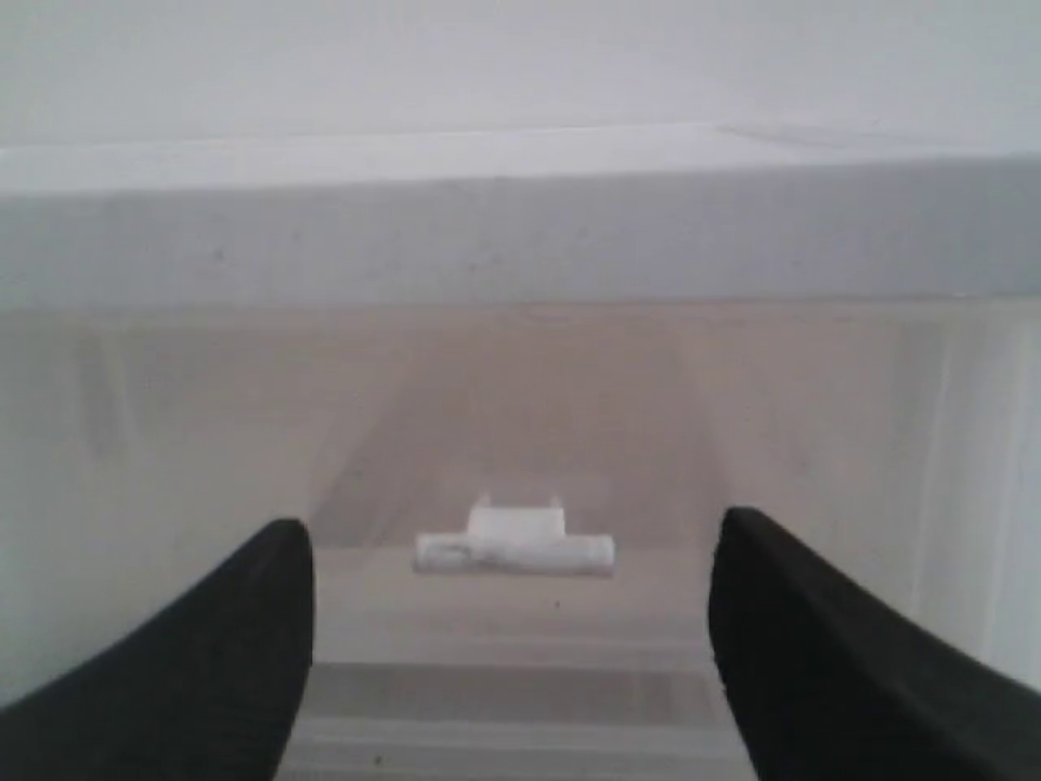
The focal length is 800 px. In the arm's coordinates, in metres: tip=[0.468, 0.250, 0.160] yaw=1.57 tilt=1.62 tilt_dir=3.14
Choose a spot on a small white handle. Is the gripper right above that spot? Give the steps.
Small white handle: at (514, 550)
Where the gripper would land: (514, 570)
Gap right in the image ~ 0.000 m
Gap up in the image ~ 0.001 m
Image right, in the arm's axes = (cos(yaw), sin(yaw)) = (cos(1.57), sin(1.57)) = (0.001, 1.000)
Image up, in the arm's axes = (-sin(yaw), cos(yaw)) = (-1.000, 0.001)
Move = gap right * image right + gap up * image up = 0.000 * (0.001, 1.000) + 0.001 * (-1.000, 0.001) = (-0.001, 0.000) m
Goal = tip + move = (0.468, 0.250) + (-0.001, 0.000) = (0.467, 0.250) m
Distance to move = sqrt((-0.001)**2 + 0.000**2) = 0.001 m
Lined up (within 0.02 m)? 0.001 < 0.02, so yes
